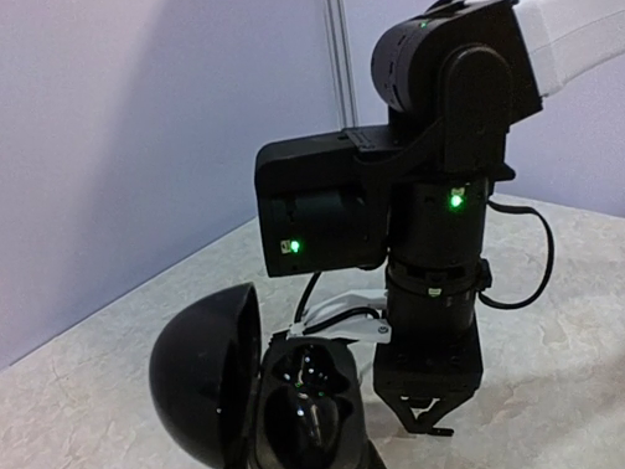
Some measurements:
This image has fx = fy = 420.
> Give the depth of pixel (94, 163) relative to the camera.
Pixel (94, 163) sits 508mm from the camera.
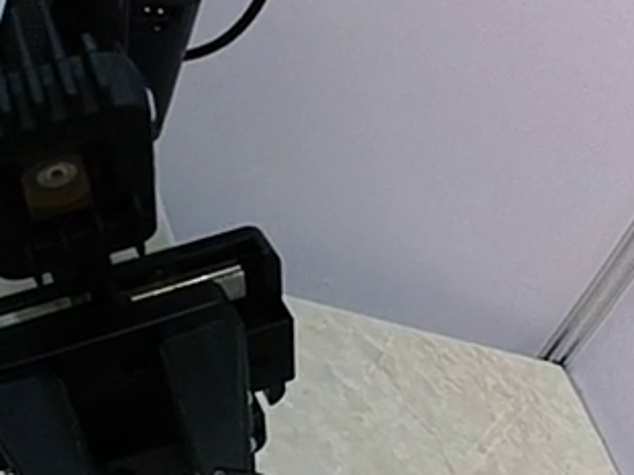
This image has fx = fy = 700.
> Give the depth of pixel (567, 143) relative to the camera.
Pixel (567, 143) sits 738mm from the camera.
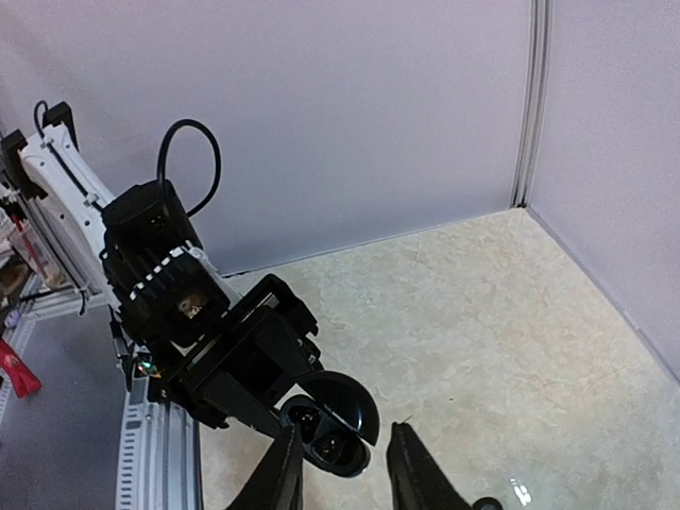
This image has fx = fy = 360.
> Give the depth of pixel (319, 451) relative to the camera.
Pixel (319, 451) sits 142mm from the camera.
